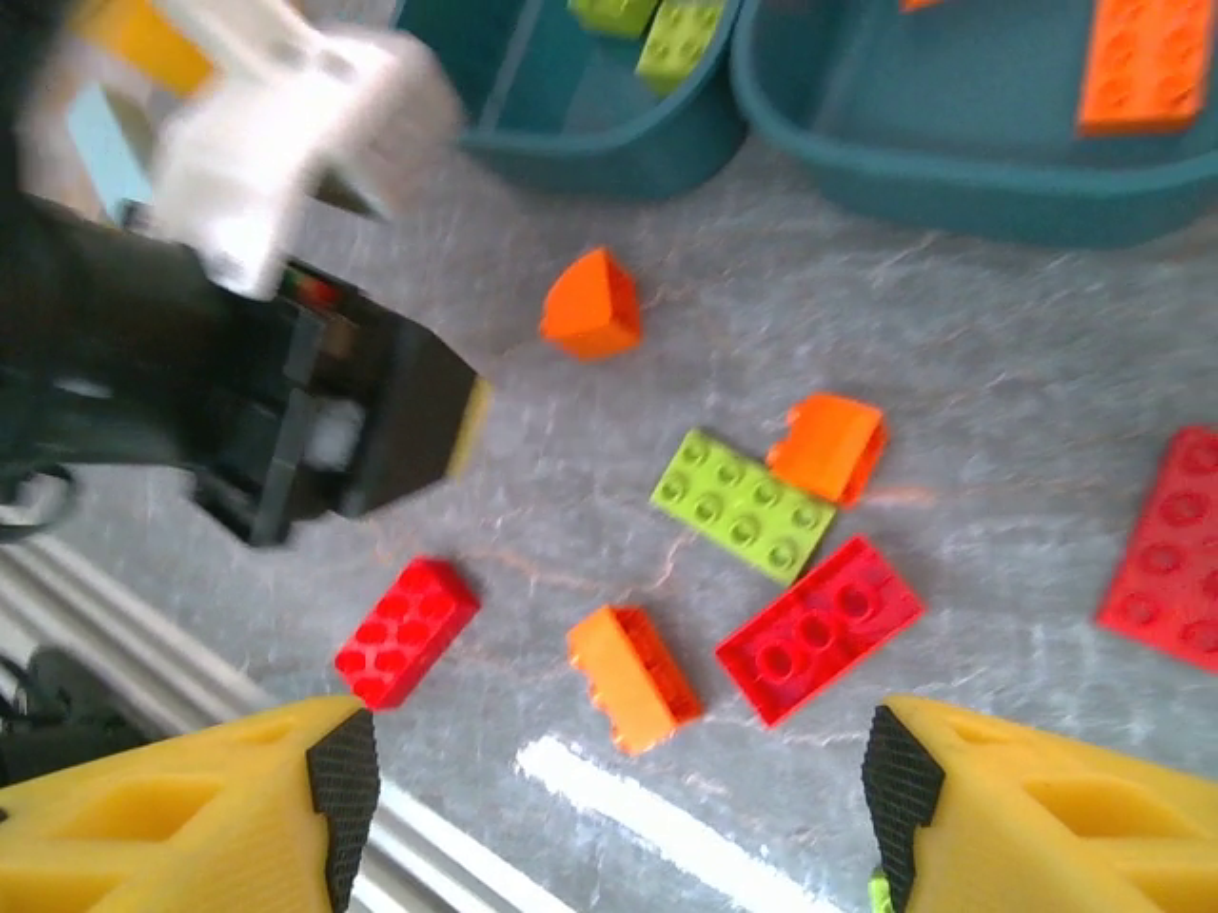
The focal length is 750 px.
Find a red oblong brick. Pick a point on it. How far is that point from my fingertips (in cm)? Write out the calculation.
Where the fingertips would meet: at (619, 729), depth ≈ 9.3 cm
Red oblong brick: at (819, 628), depth ≈ 24.4 cm
Forward = object depth − fingertip depth = 24.4 − 9.3 = 15.1 cm
Right of the fingertips ≈ 6.6 cm
Down from the fingertips ≈ 2.3 cm
Total distance = √(forward² + right² + down²) = √(15.1² + 6.6² + 2.3²) = 16.6 cm
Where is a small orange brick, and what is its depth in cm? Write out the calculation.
Location: (632, 678)
Edges: (596, 613), (666, 737)
Apparent size = √((666 − 596)² + (737 − 613)²) = 142 px
Physical size ≈ 4.8 cm
Depth = focal length × physical size / apparent size = 750 × 4.8 / 142 = 25.4 cm
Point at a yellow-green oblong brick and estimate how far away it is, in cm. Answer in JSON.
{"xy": [745, 506], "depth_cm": 27.2}
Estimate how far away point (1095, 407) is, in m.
0.240
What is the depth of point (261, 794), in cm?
6.6
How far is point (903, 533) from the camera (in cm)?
25.7
